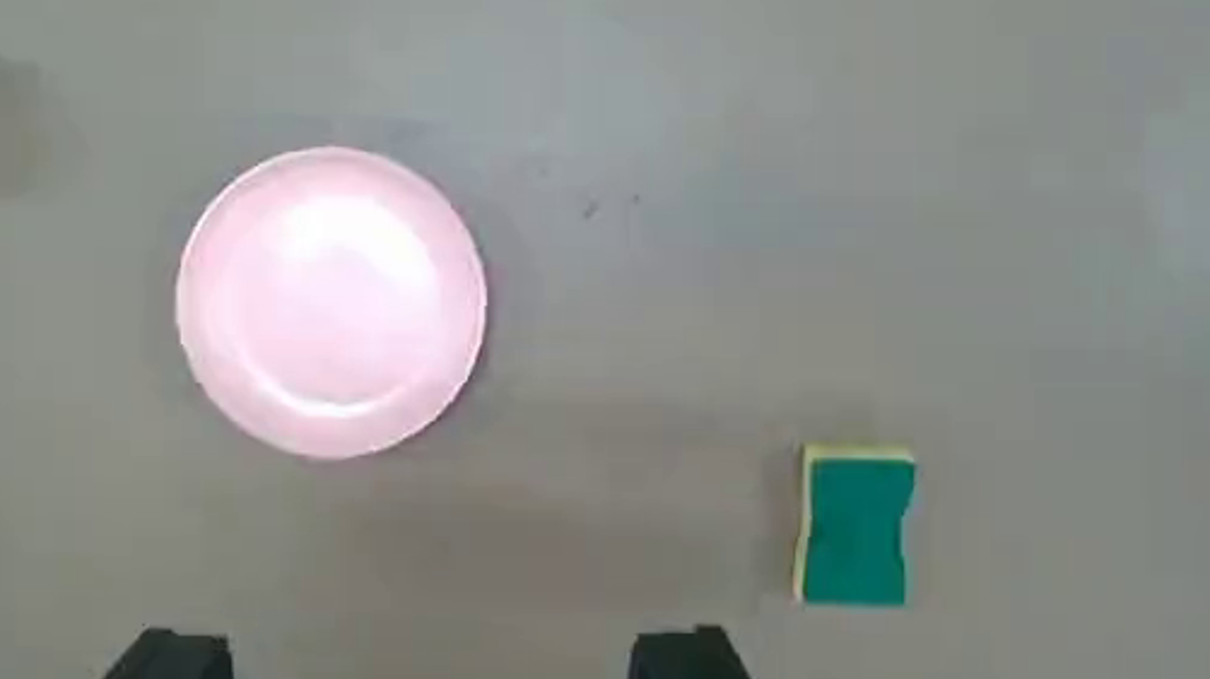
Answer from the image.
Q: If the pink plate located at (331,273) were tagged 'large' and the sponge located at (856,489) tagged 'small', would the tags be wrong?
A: no
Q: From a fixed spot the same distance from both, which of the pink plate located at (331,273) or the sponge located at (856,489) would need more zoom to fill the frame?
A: the sponge
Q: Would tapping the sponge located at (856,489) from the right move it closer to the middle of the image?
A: yes
